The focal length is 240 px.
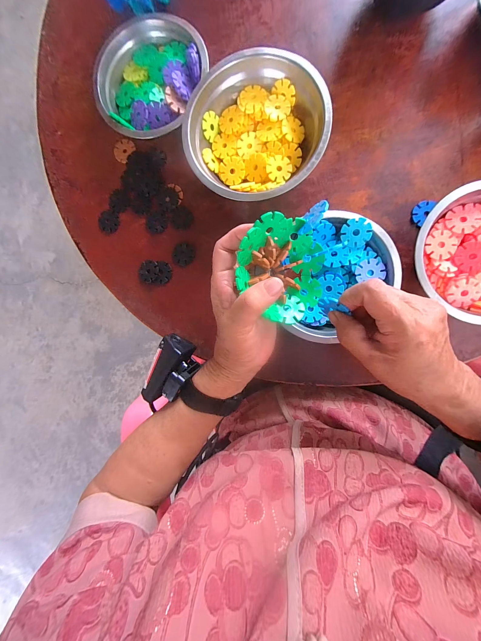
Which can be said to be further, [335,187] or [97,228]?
[97,228]

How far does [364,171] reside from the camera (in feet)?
0.99

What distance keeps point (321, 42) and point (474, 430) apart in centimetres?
45.9

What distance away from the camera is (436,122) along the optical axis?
28.7 cm

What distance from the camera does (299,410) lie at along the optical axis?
0.32 m

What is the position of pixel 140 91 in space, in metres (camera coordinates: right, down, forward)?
(-0.129, -0.296, 0.308)

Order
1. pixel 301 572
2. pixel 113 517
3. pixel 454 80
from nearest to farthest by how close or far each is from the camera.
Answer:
pixel 301 572 → pixel 113 517 → pixel 454 80

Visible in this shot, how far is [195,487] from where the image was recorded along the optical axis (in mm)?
226

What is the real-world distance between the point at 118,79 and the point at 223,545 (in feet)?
1.71

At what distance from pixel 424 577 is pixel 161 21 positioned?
0.56 m

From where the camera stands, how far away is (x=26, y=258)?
924 mm

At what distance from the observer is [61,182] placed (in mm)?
350

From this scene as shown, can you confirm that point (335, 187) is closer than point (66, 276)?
Yes

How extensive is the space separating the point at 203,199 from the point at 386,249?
23.9 centimetres

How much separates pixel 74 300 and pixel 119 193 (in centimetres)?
76.1

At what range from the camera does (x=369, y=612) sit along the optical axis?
5.59 inches

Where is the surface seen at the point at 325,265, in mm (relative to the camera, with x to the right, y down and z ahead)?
(99, -64, 280)

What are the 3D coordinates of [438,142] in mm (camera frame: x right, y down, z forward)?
(238, -215, 288)

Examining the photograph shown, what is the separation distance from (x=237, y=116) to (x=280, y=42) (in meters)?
0.12

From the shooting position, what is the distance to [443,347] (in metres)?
0.17

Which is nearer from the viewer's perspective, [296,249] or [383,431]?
[296,249]

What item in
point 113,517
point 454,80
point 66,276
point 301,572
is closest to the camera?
point 301,572

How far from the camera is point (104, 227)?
1.125 ft
